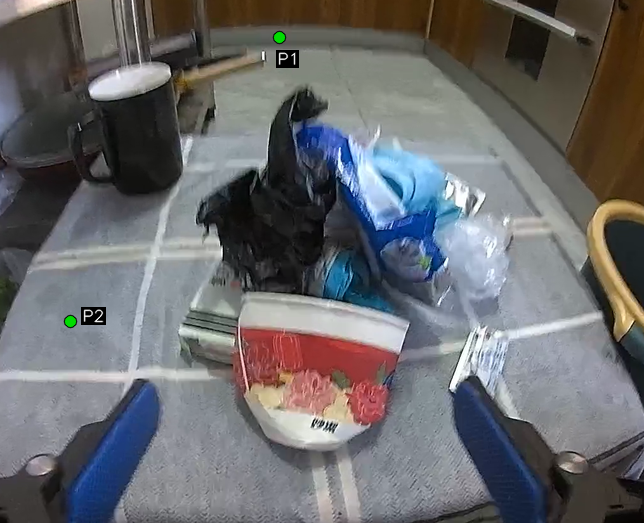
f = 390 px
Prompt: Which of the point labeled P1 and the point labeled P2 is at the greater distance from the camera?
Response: The point labeled P1.

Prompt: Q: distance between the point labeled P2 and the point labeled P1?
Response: 1615 millimeters.

